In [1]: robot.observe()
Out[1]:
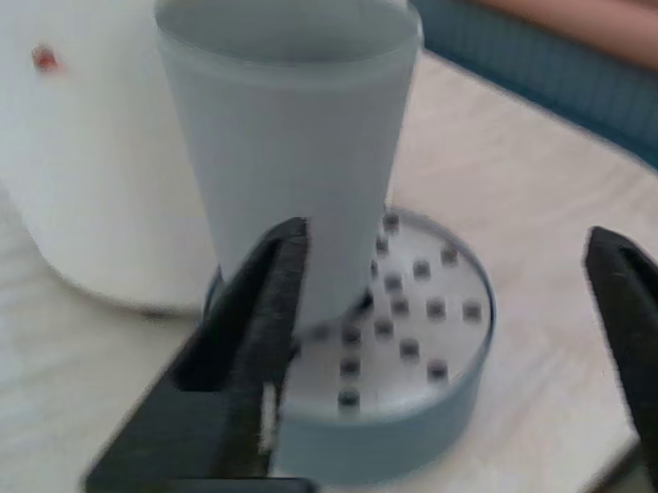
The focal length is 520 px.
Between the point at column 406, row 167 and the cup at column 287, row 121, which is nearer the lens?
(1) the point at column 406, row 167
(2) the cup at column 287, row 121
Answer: 2
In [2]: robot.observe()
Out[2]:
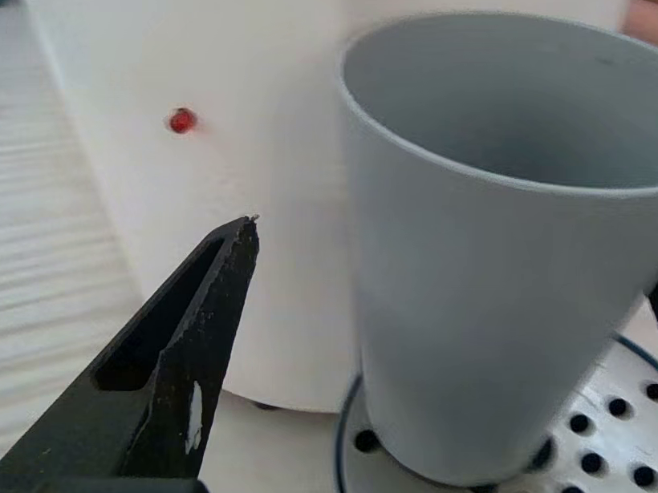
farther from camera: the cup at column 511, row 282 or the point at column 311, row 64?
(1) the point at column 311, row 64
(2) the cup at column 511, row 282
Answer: 1
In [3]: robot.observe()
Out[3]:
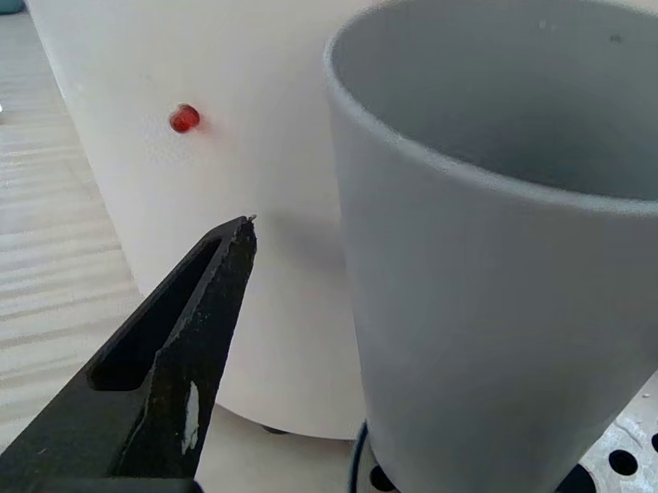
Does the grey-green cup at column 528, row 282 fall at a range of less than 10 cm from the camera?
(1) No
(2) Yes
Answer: 2
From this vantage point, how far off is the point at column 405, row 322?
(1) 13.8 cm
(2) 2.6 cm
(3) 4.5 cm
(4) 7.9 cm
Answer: 4
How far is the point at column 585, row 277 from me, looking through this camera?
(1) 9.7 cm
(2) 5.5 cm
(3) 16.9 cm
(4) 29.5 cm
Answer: 2
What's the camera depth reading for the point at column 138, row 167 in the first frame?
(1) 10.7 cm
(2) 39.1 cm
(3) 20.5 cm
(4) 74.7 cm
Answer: 3
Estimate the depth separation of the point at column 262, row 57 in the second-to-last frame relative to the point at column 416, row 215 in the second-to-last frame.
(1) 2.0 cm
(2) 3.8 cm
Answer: 2
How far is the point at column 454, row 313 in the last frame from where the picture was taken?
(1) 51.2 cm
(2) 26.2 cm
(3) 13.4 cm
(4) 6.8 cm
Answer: 4
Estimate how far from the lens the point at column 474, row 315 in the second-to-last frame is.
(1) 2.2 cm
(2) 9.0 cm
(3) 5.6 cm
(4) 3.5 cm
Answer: 2
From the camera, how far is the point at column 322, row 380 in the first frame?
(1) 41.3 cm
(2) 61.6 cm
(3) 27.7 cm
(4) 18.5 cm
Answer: 4
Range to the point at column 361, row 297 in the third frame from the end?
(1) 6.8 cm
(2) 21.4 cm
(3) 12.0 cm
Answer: 2
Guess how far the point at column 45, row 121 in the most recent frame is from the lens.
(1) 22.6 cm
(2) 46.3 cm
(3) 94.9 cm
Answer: 2
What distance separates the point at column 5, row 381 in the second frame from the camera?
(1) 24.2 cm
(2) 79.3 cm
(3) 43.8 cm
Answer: 1
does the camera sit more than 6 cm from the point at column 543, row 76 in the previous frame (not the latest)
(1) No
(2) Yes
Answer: 2
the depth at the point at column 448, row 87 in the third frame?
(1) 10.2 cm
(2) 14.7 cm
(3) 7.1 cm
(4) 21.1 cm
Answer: 1
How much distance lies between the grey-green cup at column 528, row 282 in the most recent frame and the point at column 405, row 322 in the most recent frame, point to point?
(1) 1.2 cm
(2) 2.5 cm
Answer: 2
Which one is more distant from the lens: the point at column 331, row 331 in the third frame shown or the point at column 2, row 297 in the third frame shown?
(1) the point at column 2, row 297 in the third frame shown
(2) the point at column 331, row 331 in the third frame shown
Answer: 1
